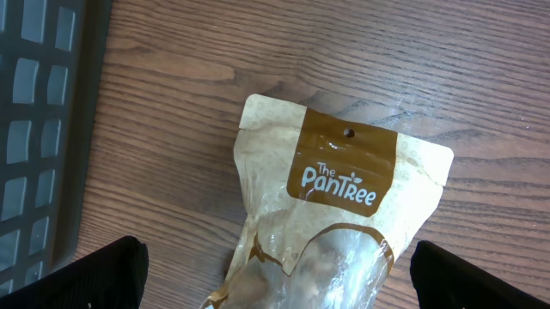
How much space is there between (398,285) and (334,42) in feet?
0.643

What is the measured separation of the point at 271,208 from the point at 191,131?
3.82 inches

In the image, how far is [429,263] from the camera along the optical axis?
3.36 inches

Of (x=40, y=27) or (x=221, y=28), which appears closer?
(x=40, y=27)

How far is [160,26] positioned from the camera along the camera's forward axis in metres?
0.223

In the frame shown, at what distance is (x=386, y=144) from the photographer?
0.197 metres

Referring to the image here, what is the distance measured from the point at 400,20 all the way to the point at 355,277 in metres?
0.189

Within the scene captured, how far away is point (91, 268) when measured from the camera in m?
0.072

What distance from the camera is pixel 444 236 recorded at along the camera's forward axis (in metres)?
0.212

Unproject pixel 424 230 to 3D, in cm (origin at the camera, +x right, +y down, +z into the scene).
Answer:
(11.4, 5.8, 21.3)

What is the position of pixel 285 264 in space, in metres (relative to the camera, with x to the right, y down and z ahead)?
(0.006, 0.072, 0.183)

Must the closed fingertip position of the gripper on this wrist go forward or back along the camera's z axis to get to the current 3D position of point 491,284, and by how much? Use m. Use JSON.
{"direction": "back", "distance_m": 0.031}

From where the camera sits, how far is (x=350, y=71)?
0.208m

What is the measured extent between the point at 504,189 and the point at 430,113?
0.078 meters

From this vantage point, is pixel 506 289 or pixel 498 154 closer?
pixel 506 289

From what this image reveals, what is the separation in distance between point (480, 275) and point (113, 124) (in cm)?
26.1

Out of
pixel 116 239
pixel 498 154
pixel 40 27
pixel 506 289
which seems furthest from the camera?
pixel 116 239

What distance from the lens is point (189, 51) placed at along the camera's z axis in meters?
0.222

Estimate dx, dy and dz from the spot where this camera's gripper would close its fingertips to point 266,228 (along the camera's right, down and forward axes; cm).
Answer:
(-0.6, 1.6, 9.3)

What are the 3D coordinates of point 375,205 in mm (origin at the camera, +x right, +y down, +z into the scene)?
(68, 35, 192)

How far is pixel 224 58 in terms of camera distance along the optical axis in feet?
0.718

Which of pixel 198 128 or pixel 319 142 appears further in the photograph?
pixel 198 128

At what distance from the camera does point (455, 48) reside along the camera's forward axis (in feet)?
0.644

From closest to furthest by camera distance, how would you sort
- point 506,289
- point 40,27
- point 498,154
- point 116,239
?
point 506,289
point 40,27
point 498,154
point 116,239

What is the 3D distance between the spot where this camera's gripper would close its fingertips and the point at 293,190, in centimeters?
8.9

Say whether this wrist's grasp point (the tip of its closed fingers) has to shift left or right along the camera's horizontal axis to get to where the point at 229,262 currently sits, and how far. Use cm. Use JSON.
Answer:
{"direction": "left", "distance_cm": 4.0}
